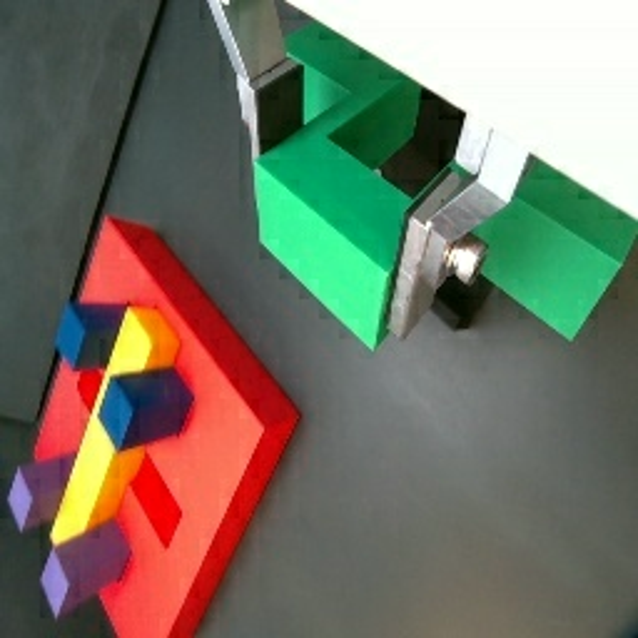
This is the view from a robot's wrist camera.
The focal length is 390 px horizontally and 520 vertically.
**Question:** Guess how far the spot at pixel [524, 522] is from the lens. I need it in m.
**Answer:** I'd say 0.246 m.

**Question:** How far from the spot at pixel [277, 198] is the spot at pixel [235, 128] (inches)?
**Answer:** 9.4 in or so.

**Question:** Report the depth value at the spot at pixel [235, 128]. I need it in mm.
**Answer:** Roughly 363 mm from the viewpoint.

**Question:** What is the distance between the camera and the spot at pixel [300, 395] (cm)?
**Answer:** Roughly 32.8 cm.

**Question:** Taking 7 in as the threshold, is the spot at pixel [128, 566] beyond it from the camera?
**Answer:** yep

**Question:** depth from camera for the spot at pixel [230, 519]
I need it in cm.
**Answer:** It's 31.4 cm away.

